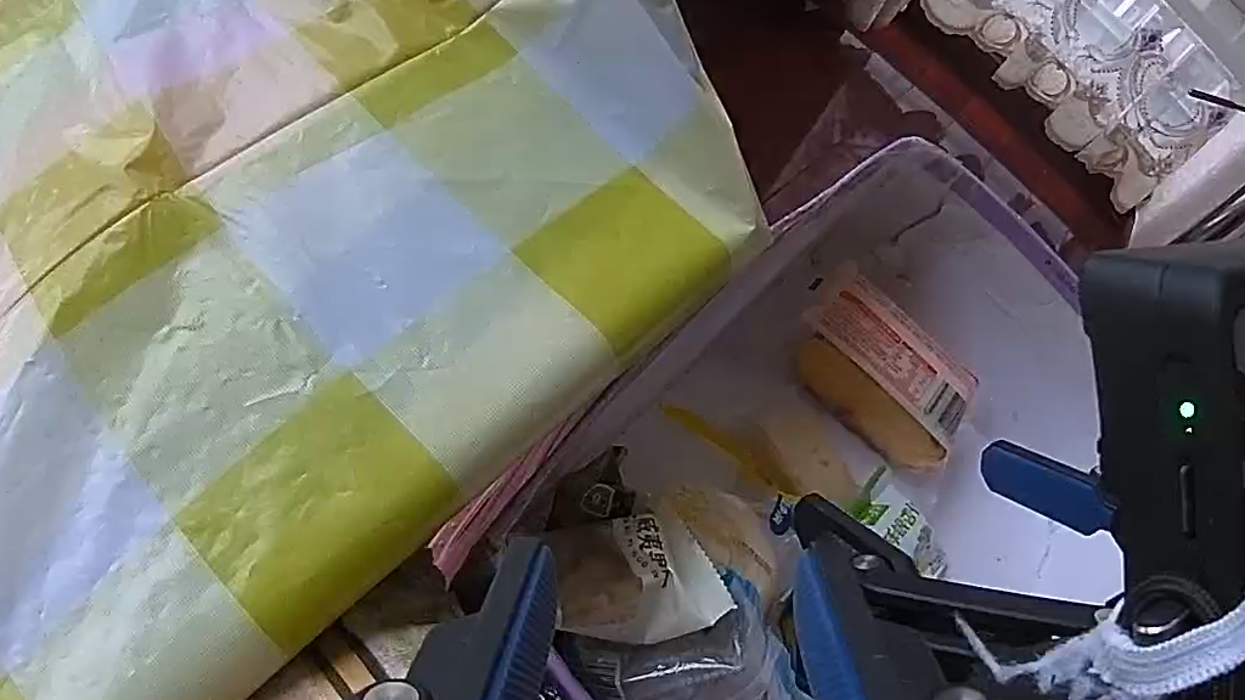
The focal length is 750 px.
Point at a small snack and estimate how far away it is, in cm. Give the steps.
Pixel: (875, 368)
Endpoints: (844, 421), (925, 330)
Span in the image = √((925 - 844)² + (421 - 330)²) = 122 px
Physical span ≈ 6.4 cm
Distance from the camera = focal length × physical span / span in the image = 750 × 6.4 / 122 = 39.3 cm
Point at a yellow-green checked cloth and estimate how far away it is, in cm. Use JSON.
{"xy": [213, 111], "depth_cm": 18.1}
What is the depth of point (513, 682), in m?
0.09
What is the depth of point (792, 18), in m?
1.63
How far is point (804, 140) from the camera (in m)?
1.47
